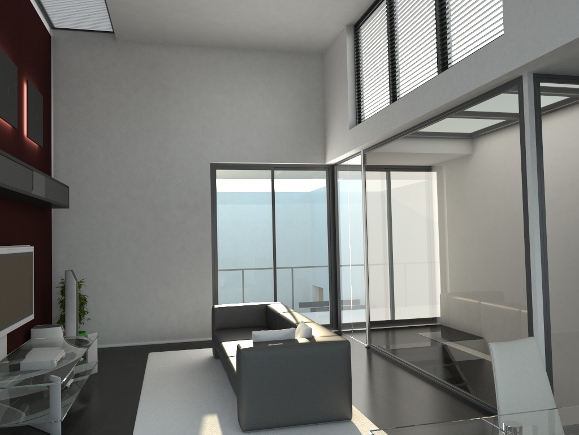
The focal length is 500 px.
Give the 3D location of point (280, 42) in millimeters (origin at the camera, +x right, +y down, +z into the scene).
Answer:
(-143, -2674, 7688)

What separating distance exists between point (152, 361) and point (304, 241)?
303 centimetres

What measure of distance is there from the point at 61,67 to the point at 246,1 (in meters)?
2.97

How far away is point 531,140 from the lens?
3732 mm

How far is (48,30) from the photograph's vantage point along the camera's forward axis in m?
7.09

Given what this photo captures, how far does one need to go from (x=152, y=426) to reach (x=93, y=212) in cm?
406

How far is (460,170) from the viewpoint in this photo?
463 centimetres

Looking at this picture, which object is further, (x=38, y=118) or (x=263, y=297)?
(x=263, y=297)

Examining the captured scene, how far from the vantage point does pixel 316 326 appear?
474cm

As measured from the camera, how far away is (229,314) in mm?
6355

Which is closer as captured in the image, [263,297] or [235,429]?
[235,429]

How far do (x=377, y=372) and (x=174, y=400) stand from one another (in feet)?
7.32

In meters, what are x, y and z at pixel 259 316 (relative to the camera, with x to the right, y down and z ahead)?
(-0.39, 1.28, 6.45)

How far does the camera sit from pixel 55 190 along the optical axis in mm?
6016

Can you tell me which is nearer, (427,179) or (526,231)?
(526,231)

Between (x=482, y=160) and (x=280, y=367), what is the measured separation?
2427mm

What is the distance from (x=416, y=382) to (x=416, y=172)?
220cm

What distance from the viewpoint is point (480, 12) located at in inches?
170

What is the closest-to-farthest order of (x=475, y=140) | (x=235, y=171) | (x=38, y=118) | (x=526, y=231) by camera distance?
(x=526, y=231), (x=475, y=140), (x=38, y=118), (x=235, y=171)

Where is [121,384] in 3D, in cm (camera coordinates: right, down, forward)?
(-178, 177, 533)

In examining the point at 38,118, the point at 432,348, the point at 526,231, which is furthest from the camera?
the point at 38,118

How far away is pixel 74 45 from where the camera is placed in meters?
7.33

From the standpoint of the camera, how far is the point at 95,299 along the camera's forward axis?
724 centimetres
